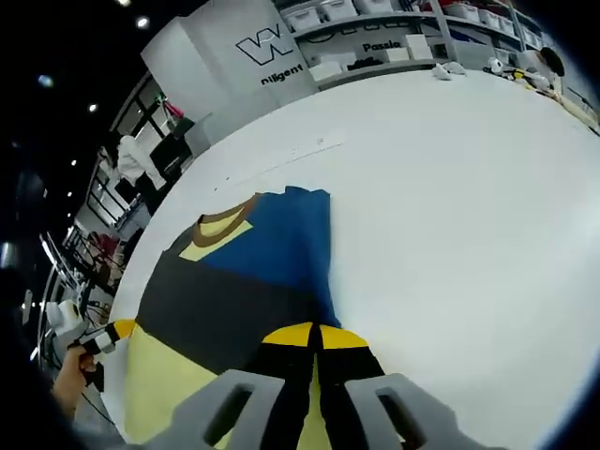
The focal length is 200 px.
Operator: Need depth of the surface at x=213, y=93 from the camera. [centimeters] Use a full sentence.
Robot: Seen from the camera, the surface at x=213, y=93 lies at a depth of 163.6 centimeters.
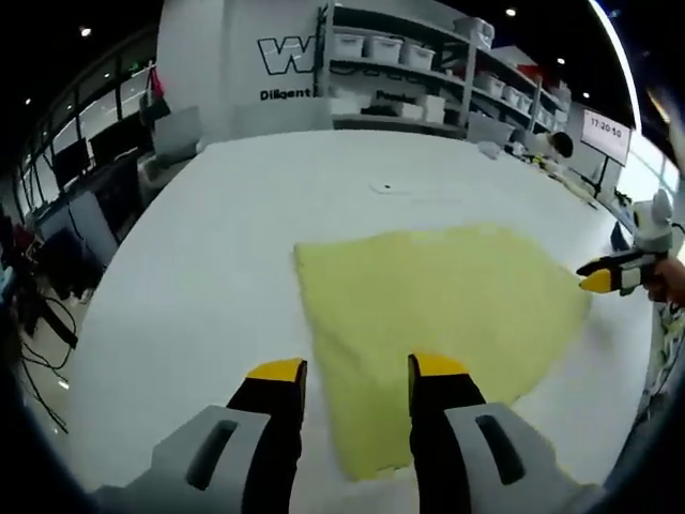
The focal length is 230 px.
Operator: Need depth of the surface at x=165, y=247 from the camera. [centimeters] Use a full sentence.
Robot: Seen from the camera, the surface at x=165, y=247 lies at a depth of 23.9 centimeters.
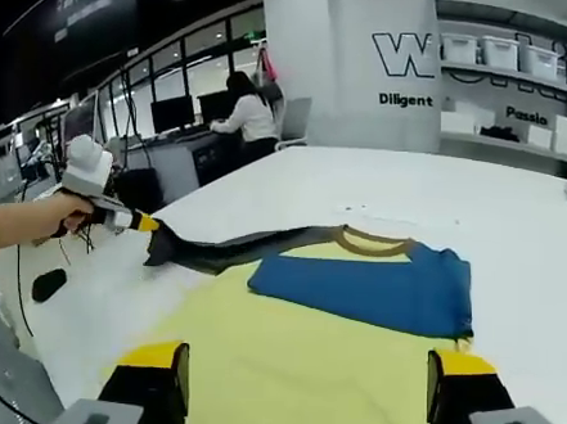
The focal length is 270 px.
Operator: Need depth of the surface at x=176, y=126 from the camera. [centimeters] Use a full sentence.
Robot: Seen from the camera, the surface at x=176, y=126 lies at a depth of 276.8 centimeters.
